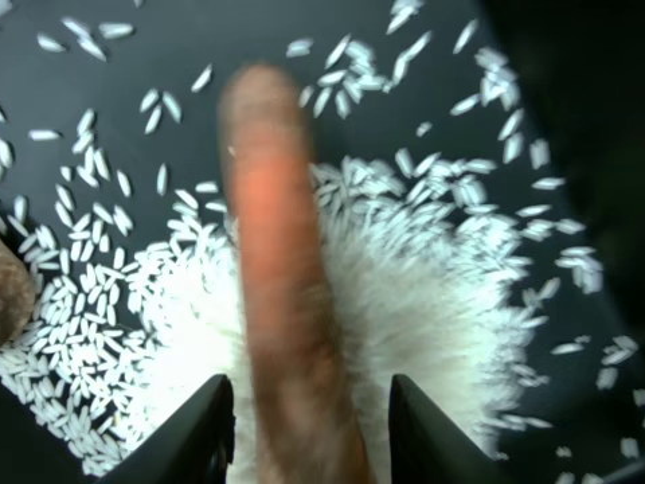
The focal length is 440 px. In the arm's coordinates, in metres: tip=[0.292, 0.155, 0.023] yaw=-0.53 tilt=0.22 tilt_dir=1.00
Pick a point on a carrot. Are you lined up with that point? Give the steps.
Carrot: at (280, 256)
Spot straight below the gripper: (309, 377)
Error right in the image ≈ -0.007 m
Error up in the image ≈ 0.028 m
Image right, in the arm's axes = (cos(yaw), sin(yaw)) = (cos(-0.53), sin(-0.53)) = (0.863, -0.506)
Image up, in the arm's axes = (-sin(yaw), cos(yaw)) = (0.506, 0.863)
Move = error right × image right + error up × image up = -0.007 × (0.863, -0.506) + 0.028 × (0.506, 0.863) = (0.008, 0.028) m
Goal = tip + move = (0.292, 0.155) + (0.008, 0.028) = (0.300, 0.183) m
Distance to move = √(0.008² + 0.028²) = 0.029 m
Lined up (within 0.02 m)? 0.029 ≥ 0.02, so no
